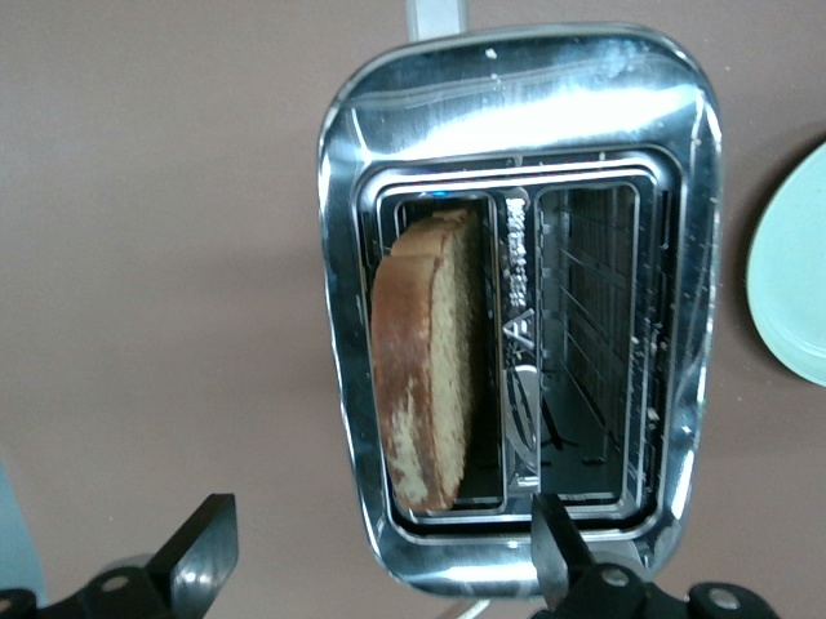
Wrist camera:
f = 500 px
Input: To keep clear of the toaster seen at (x=572, y=132), should the operator jog the gripper to the left or right, as seen in the camera image?
Output: left
Input: For a person standing where the camera is and facing the same way, which hand, right or left, is farther from the mint-green plate seen at (x=787, y=258)?
Output: left
Input: Swiping the toaster seen at (x=572, y=132) toward the gripper: right or left, from the camera's view?
Output: left
